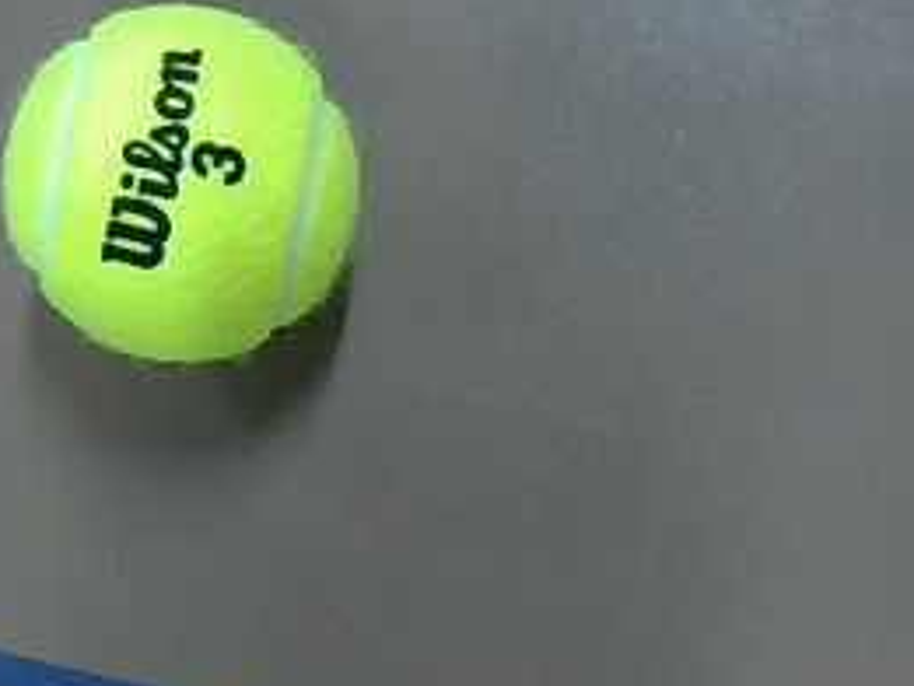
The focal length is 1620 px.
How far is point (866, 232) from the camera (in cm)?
33.6
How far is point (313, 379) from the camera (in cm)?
34.8
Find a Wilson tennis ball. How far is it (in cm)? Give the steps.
Position in the image: (180, 155)
Opposite edges: (84, 37), (278, 328)
Apparent span = sqrt((278 - 84)^2 + (328 - 37)^2) = 350 px
Actual span ≈ 6.5 cm
Depth = focal length * actual span / apparent span = 1620 * 6.5 / 350 = 30.1 cm
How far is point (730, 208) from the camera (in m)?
0.340
